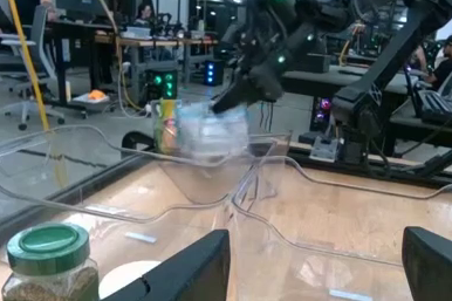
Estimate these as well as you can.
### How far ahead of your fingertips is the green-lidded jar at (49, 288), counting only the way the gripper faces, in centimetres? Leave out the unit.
9.5

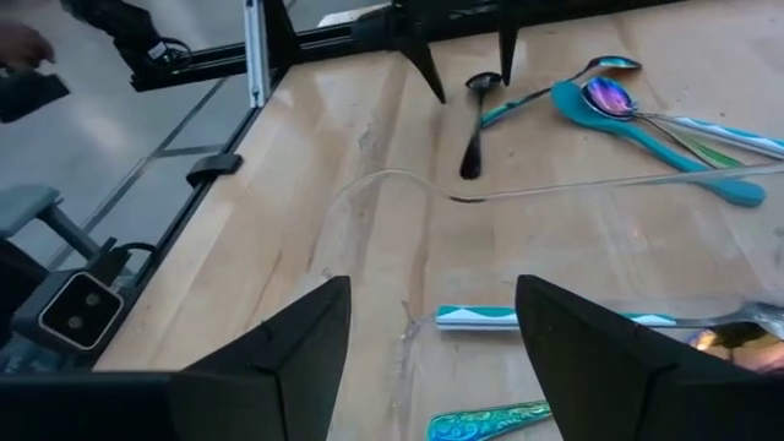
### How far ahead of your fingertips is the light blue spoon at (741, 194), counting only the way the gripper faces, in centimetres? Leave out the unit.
14.9

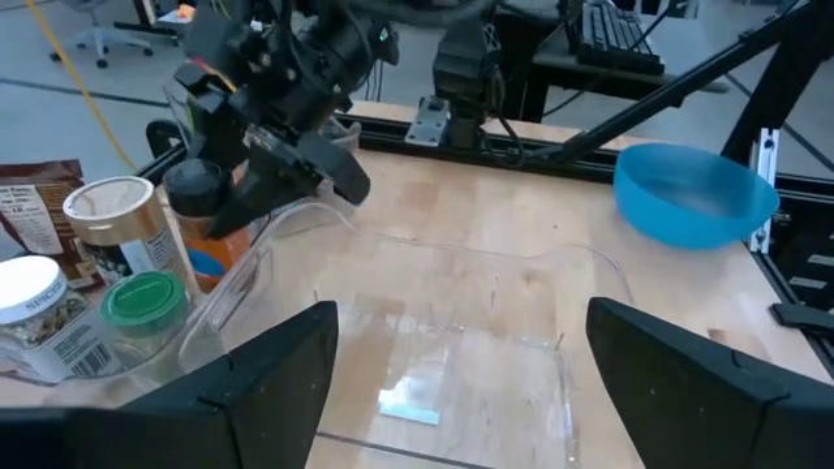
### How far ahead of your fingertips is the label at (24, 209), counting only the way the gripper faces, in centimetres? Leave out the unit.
22.0

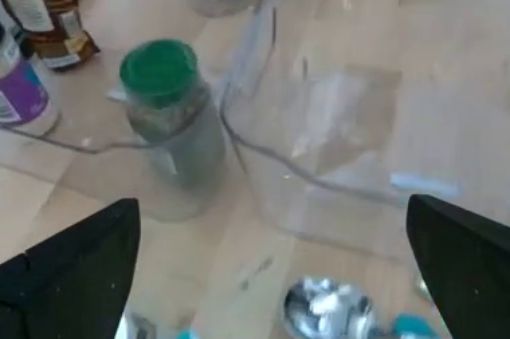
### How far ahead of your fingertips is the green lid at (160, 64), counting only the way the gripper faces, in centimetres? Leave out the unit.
14.4

